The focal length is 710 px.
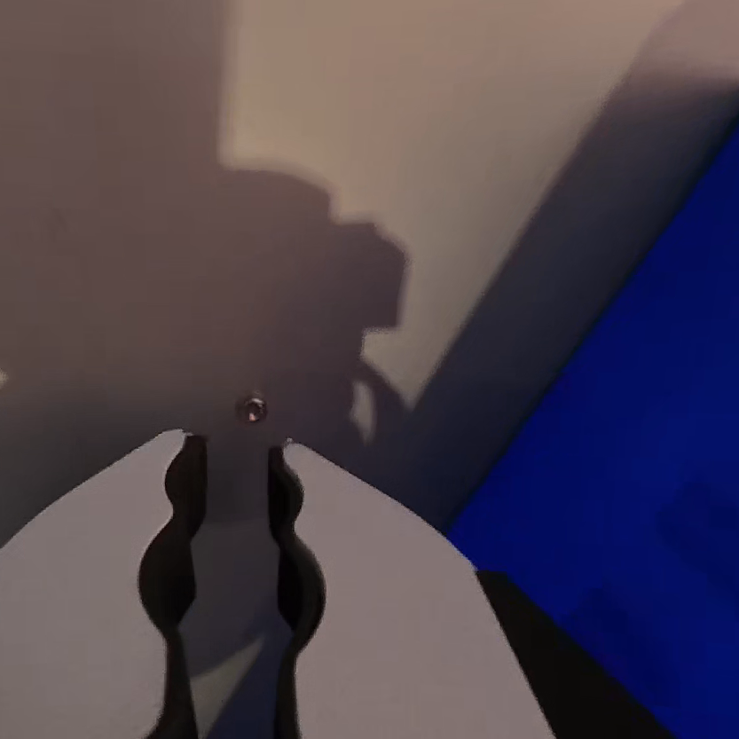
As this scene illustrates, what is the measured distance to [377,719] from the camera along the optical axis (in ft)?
0.23

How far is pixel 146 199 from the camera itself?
0.13 m

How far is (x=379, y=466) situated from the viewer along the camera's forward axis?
167 mm

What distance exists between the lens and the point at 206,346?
0.14 metres

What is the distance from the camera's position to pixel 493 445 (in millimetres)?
173

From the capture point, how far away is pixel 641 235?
0.16 metres

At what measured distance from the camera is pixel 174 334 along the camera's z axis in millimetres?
142
